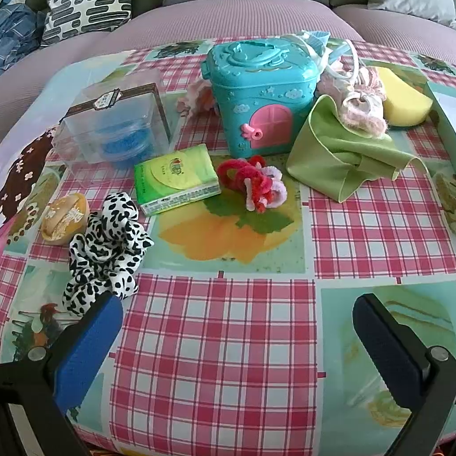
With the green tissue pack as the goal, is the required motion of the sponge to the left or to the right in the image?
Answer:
left
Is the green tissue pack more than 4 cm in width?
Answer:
yes
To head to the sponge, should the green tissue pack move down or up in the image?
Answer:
up
